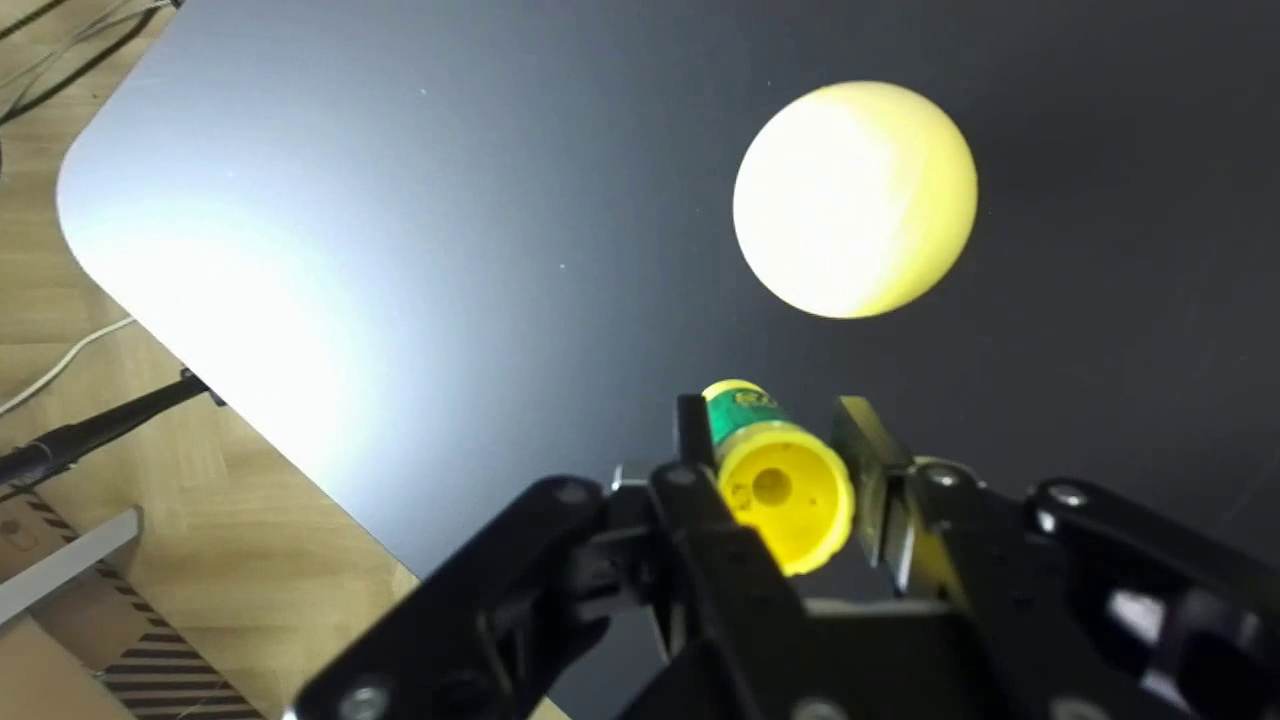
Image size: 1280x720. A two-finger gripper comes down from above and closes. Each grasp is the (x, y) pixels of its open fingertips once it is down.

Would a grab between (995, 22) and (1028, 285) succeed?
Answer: No

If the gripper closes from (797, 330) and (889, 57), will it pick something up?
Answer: Yes

